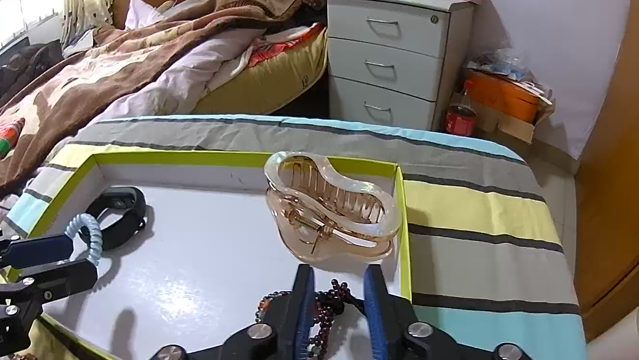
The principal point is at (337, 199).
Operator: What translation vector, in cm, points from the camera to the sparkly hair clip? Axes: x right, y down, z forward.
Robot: (-0.7, 0.7, 16.0)
